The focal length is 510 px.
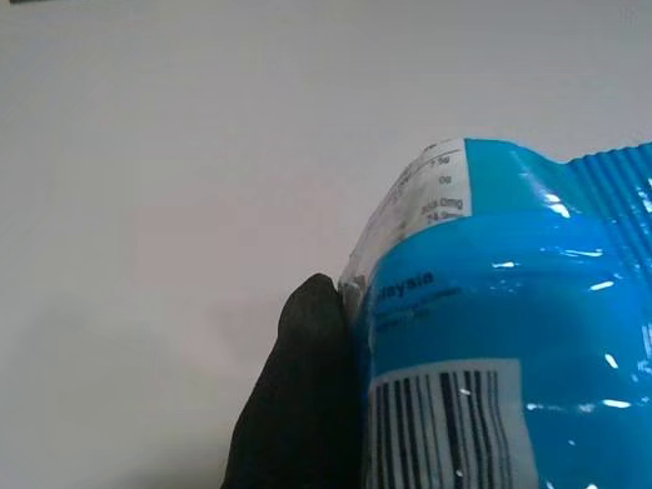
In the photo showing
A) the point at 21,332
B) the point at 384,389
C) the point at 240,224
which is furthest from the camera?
the point at 240,224

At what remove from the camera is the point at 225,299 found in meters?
0.18

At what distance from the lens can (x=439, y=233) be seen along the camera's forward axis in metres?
0.07

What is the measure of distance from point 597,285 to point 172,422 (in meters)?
0.12

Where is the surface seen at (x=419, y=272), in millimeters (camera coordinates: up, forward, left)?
(-4, 67, -12)

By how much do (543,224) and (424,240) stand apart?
0.02 meters

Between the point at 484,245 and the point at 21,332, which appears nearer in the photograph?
the point at 484,245

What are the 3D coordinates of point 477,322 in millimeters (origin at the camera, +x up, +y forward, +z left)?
(-10, 63, -18)

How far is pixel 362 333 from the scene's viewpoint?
7.1cm

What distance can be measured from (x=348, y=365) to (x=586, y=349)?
3.0cm

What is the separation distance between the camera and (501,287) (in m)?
0.06

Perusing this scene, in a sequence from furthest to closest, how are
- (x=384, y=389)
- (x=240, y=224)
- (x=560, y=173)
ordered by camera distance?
(x=240, y=224), (x=560, y=173), (x=384, y=389)

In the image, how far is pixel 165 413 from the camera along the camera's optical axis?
143 millimetres

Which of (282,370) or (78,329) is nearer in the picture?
(282,370)

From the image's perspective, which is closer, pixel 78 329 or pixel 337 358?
pixel 337 358

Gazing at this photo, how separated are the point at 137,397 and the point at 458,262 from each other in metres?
0.12

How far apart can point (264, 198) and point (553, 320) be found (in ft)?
0.57

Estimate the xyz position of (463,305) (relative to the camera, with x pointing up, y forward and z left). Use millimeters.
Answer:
(-8, 64, -17)

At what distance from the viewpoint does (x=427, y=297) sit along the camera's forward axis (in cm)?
6.5

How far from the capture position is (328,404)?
6.3 centimetres

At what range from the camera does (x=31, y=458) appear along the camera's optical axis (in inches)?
5.22

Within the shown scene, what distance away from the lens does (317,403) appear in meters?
0.06
